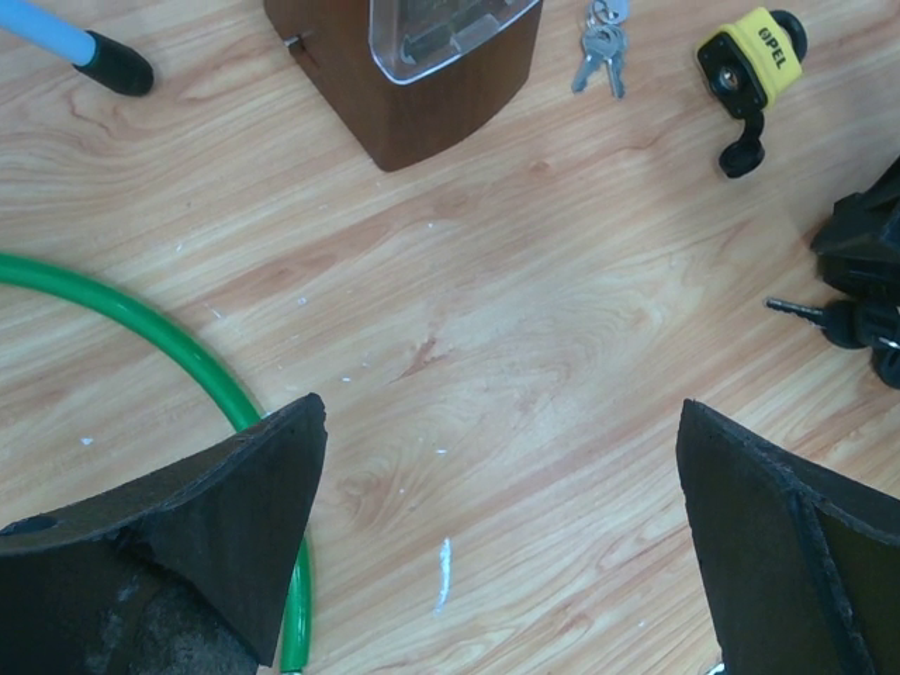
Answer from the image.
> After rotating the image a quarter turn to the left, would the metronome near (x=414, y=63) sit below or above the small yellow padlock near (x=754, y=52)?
Below.
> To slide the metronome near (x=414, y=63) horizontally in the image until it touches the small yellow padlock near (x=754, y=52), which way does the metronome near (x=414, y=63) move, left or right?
Right.
